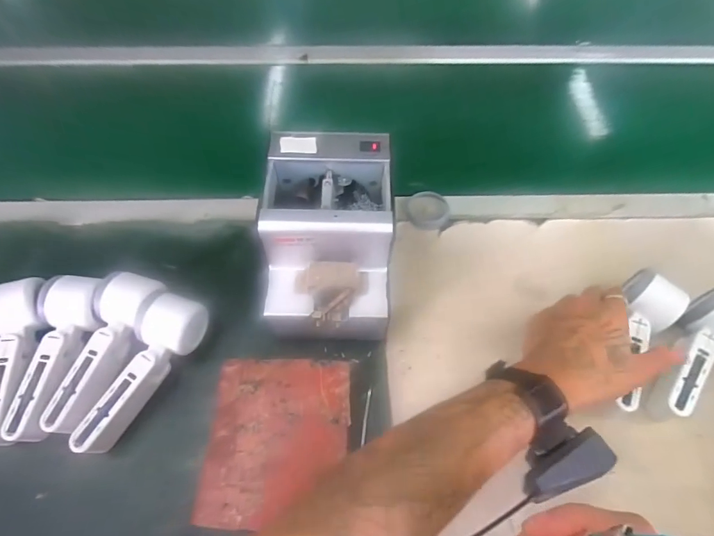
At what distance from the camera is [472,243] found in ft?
1.676

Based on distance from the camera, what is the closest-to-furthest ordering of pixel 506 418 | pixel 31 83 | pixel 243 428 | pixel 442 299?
pixel 506 418, pixel 243 428, pixel 442 299, pixel 31 83

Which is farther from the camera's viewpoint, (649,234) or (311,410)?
(649,234)

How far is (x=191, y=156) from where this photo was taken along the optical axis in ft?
4.798

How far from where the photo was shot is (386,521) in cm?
23.5

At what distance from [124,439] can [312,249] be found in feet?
0.897

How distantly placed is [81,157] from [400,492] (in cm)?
135.3

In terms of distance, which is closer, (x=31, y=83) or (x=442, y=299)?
(x=442, y=299)

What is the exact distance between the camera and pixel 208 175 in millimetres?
1530

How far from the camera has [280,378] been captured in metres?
0.389

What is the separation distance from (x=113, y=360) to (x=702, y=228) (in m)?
0.719

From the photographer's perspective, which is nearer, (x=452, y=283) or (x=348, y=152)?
(x=348, y=152)

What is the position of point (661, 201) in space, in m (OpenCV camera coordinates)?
(0.410, -0.089, 0.538)

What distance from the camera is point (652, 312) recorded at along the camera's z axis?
16.83 inches

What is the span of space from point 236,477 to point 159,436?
130 millimetres

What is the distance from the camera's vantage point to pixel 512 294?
48.4 cm

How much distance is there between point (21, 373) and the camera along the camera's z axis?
1.249 feet

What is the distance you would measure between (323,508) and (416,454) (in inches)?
2.71

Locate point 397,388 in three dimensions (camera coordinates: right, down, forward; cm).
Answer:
(4.3, 12.9, 42.7)

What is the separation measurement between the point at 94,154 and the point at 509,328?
127.4 cm

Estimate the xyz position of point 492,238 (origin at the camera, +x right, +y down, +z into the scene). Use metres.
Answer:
(0.174, -0.038, 0.514)

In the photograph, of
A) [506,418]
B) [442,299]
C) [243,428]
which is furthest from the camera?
[442,299]

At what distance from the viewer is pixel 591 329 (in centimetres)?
35.8
